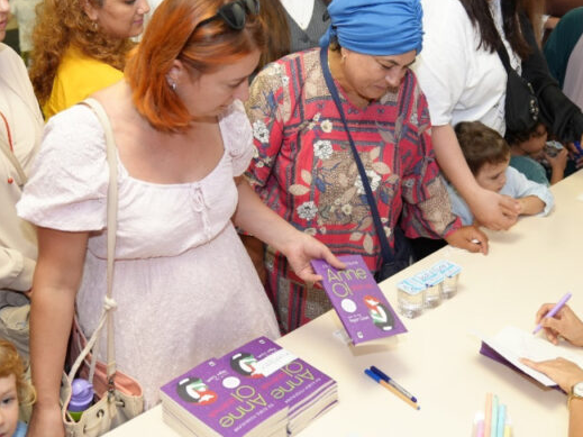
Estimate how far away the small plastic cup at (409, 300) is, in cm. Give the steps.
Opposite edges: (410, 277), (410, 318)
True size across the view ≈ 10.3 cm
Size in the image = 318 - 277 = 41 px
Focal length ≈ 720 px
Distance from the camera = focal length · true size / size in the image = 720 · 10.3 / 41 = 180.9 cm
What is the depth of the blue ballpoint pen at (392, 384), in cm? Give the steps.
Opposite edges: (367, 367), (418, 407)
True size across the view ≈ 13.6 cm
Size in the image = √((418 - 367)² + (407 - 367)²) = 65 px
Distance from the camera = focal length · true size / size in the image = 720 · 13.6 / 65 = 150.6 cm
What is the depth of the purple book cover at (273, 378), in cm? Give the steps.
Opposite edges: (241, 346), (328, 408)
True size across the view ≈ 21.5 cm
Size in the image = √((328 - 241)² + (408 - 346)²) = 107 px
Distance from the camera = focal length · true size / size in the image = 720 · 21.5 / 107 = 144.7 cm
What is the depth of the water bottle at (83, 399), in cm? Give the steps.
Opposite edges: (82, 378), (77, 421)
True size across the view ≈ 8.5 cm
Size in the image = √((82 - 77)² + (421 - 378)²) = 43 px
Distance from the camera = focal length · true size / size in the image = 720 · 8.5 / 43 = 142.3 cm
